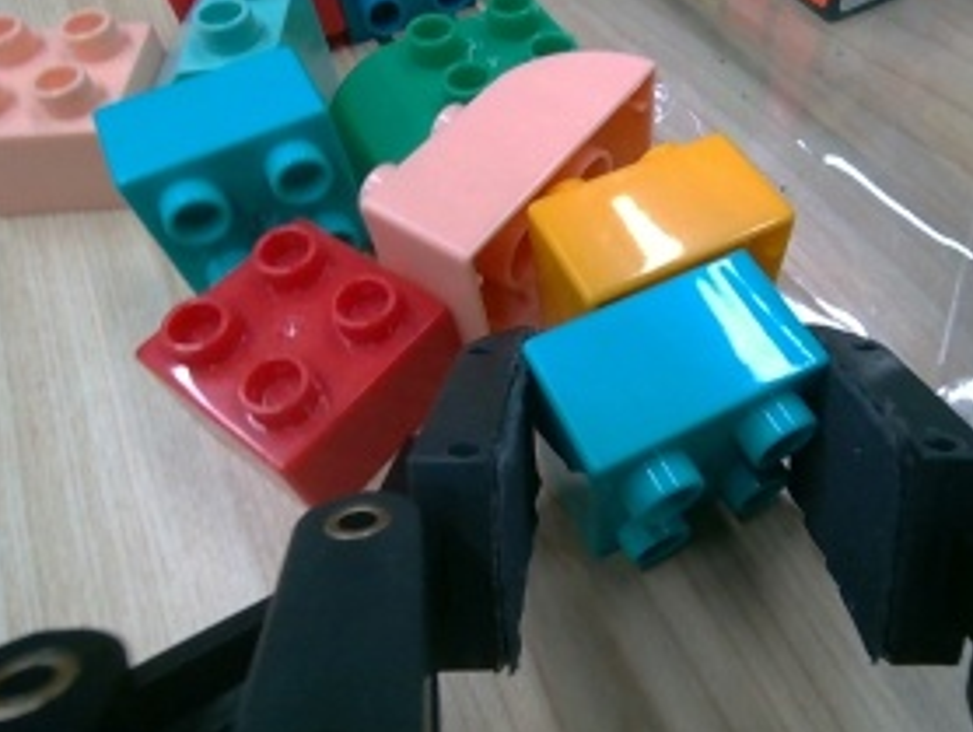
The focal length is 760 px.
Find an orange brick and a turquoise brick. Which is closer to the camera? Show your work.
Orange brick: pixel (656, 229), depth ≈ 10.0 cm
Turquoise brick: pixel (673, 373), depth ≈ 7.8 cm
Compare the depths: 7.8 < 10.0
Closer: turquoise brick
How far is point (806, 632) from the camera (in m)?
0.103
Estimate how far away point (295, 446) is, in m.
0.098
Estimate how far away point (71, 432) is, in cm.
12.0
